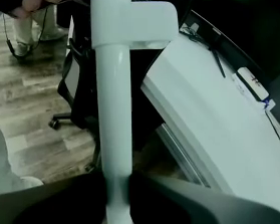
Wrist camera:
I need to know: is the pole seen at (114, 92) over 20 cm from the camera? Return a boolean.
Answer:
False
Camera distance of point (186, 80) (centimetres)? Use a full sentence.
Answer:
Point (186, 80) sits 42.6 cm from the camera.
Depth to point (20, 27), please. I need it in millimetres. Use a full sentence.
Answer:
Along the camera's viewing axis, point (20, 27) is 890 mm out.
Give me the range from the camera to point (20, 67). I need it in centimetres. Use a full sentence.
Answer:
The z-distance from the camera to point (20, 67) is 99.7 cm.
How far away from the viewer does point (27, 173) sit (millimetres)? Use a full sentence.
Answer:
The estimated depth of point (27, 173) from the camera is 696 mm.
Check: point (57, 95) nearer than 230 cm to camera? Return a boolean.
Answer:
True
